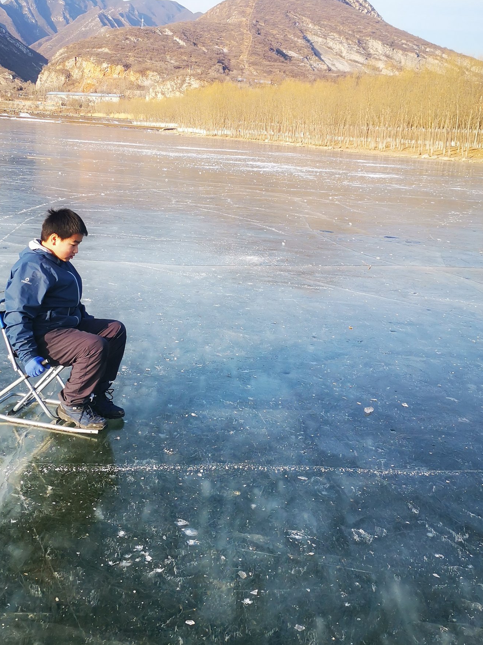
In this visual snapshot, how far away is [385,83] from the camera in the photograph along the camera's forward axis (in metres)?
66.2

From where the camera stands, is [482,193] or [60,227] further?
[482,193]

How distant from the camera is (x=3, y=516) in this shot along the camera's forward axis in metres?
3.12

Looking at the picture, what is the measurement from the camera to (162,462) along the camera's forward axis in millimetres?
3734

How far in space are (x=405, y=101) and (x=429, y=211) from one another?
4614cm

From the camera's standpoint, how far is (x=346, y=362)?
548 cm

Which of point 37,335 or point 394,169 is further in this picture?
point 394,169

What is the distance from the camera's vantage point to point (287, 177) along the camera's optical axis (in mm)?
24144

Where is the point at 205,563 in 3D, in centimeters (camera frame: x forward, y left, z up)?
(294, 16, -103)

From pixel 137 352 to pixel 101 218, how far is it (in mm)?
6991

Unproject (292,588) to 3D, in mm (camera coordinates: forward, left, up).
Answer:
(2858, -206, -1091)

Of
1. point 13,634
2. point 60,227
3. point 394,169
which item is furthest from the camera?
point 394,169

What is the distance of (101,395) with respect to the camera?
416cm

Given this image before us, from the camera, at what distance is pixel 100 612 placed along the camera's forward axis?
2.59 meters

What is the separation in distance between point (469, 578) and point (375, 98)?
210 ft

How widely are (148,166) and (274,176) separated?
15.9 feet

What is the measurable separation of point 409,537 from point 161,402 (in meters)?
1.85

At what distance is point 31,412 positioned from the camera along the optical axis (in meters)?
4.27

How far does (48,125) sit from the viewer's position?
6855 cm

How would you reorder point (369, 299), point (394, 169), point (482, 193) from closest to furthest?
1. point (369, 299)
2. point (482, 193)
3. point (394, 169)

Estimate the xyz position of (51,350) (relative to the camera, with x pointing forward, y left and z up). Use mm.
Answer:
(3964, 1158, -170)

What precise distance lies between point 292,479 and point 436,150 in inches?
2108

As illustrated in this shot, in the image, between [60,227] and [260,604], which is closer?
[260,604]
